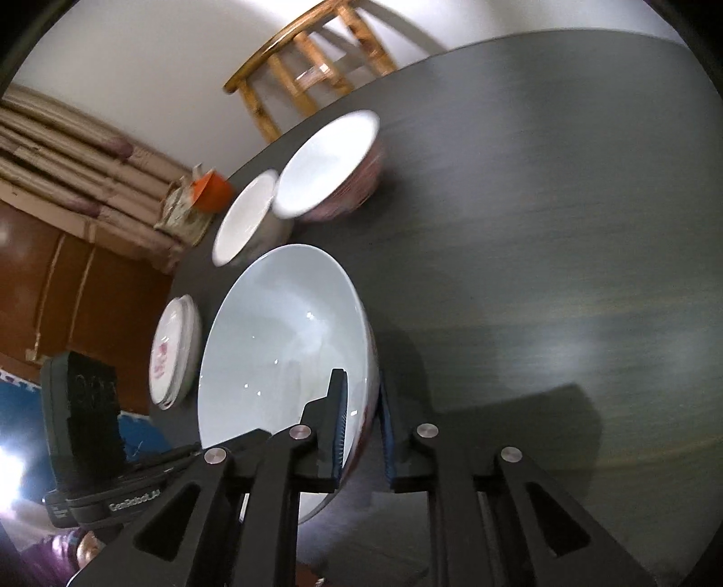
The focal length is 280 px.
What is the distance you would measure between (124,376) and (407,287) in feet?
3.871

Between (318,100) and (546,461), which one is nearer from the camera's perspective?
(546,461)

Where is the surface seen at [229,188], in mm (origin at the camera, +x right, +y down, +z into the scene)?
(-250, -229, 460)

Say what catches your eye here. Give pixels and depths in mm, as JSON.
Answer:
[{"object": "dark table", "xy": [542, 225], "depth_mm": 134}]

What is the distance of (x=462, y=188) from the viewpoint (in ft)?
0.577

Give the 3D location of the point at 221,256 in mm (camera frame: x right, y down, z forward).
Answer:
(-145, -53, 265)

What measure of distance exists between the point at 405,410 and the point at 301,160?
0.785 ft

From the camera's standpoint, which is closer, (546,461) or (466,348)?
(546,461)

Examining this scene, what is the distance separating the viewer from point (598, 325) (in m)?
0.102

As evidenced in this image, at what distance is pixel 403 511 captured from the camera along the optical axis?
13.0 cm

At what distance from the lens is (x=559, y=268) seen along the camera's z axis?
0.122m

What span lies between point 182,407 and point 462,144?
0.484 m

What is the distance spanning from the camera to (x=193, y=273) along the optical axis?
0.474 m

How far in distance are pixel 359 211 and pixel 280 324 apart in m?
0.119

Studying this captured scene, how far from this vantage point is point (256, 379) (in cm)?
19.0

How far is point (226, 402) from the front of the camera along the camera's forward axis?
0.597 ft

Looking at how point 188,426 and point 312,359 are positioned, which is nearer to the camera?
point 312,359

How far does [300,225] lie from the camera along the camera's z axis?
0.280 metres
